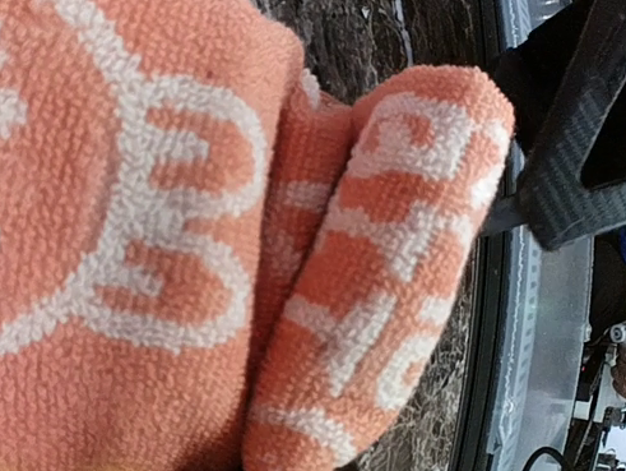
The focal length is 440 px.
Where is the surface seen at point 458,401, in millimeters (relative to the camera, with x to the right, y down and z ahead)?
(71, 80, 195)

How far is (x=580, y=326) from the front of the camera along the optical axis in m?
0.506

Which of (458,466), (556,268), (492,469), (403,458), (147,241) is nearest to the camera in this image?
(147,241)

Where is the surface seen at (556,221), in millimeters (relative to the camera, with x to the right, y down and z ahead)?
(52, -3, 84)

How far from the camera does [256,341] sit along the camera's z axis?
7.1 cm

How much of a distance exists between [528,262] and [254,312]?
24.5 centimetres

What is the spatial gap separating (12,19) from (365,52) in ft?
0.366

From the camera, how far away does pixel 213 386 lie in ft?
0.198

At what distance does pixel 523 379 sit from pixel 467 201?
0.880 ft

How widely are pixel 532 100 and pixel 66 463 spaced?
0.172m

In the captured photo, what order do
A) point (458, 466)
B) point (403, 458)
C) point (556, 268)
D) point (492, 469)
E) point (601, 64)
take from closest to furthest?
point (601, 64) → point (403, 458) → point (458, 466) → point (492, 469) → point (556, 268)

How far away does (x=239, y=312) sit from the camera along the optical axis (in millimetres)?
61

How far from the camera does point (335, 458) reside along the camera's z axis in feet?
0.218

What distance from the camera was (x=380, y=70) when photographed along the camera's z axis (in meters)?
0.138

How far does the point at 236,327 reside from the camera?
0.061 m

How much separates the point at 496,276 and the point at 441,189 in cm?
18.3

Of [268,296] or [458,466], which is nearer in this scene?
[268,296]

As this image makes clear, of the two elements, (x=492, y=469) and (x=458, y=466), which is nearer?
(x=458, y=466)

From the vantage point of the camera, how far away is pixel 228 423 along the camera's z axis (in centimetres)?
6.4

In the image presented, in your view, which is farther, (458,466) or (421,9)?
(458,466)

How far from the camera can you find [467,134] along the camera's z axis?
0.210ft

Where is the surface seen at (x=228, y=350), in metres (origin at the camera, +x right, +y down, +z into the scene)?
(-0.012, 0.017, 0.061)
